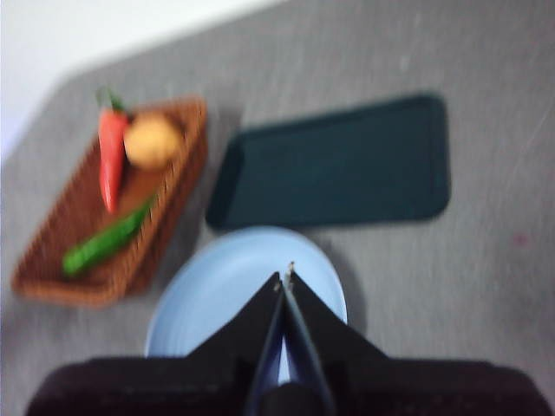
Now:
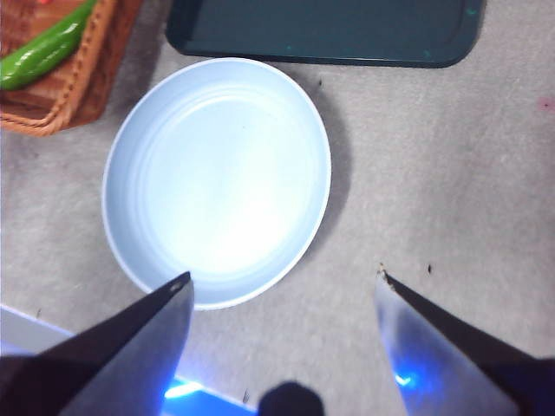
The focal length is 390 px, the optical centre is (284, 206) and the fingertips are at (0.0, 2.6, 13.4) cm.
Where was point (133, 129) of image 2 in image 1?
[176, 290]
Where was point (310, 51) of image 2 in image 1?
[320, 218]
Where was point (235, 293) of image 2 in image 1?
out of view
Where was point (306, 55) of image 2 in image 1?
[316, 221]
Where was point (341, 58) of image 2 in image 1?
[345, 221]
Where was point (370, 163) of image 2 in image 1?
[381, 302]
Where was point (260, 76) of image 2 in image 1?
[281, 239]
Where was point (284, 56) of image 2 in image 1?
[298, 223]
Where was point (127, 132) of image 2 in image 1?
[170, 294]
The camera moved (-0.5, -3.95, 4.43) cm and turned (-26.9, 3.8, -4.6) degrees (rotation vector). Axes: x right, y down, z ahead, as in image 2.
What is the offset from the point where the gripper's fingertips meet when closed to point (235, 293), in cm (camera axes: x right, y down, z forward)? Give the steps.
Same point in image 1: out of view, so can't triangulate
Estimated depth ≈ 28.6 cm
Right of the camera = (x - centre x) · depth / focal length = (235 - 284) · 28.6 / 390 = -3.6 cm
Down from the camera = (y - centre y) · depth / focal length = (293 - 206) · 28.6 / 390 = 6.4 cm
From the fingertips = (right, down, depth) - fingertips = (-3.6, 6.4, 28.6) - (0.0, 2.6, 13.4) = (-3.6, 3.8, 15.2) cm
If I closed now, would that point be between the fingertips? no
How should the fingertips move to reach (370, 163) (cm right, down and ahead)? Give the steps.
Same point in image 1: (381, 302)
Lens distortion: small
With the camera's turn undone = (381, 302) rotated by (26.9, -3.8, 4.6) degrees = (353, 122)
Parallax in y = 122 - 163 = -41 px
Pixels from centre = 122 - 206 = -84 px
Depth = (focal length · move down - pixels from centre · move ahead) / parallax = (390 · (-3.95) - (-84) · 4.43) / (-41) = (-1540.5 - (-372.12)) / (-41) = -1168.38 / (-41) = 28.5 cm
Right of the camera = (x - centre x) · depth / focal length = (370 - 284) · 28.5 / 390 = 6.3 cm
Down from the camera = (y - centre y) · depth / focal length = (163 - 206) · 28.5 / 390 = -3.1 cm
From the fingertips = (right, down, depth) - fingertips = (6.3, -3.1, 28.5) - (0.0, 2.6, 13.4) = (6.3, -5.7, 15.1) cm
If I closed now, would that point be between the fingertips? no
